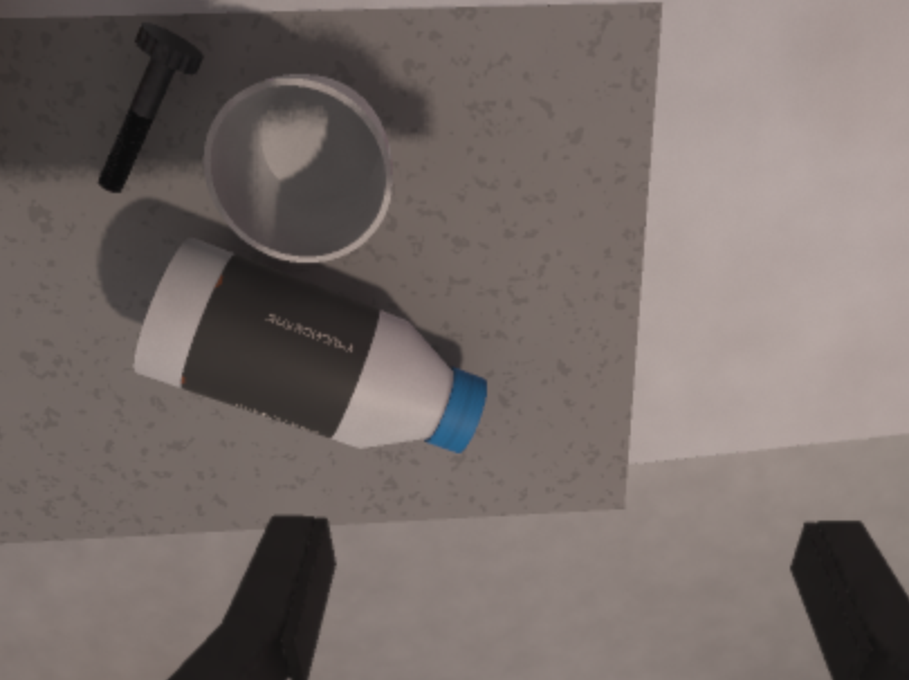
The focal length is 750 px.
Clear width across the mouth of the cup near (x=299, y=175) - 49 mm
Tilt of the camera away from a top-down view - 26 degrees
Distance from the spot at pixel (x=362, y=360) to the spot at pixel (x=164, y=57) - 109 mm
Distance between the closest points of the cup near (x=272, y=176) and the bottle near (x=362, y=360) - 18 mm
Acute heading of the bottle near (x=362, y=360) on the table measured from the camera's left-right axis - 24 degrees
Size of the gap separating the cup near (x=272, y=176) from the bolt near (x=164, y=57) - 20 mm
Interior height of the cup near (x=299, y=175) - 42 mm
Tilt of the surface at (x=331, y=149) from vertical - 90 degrees
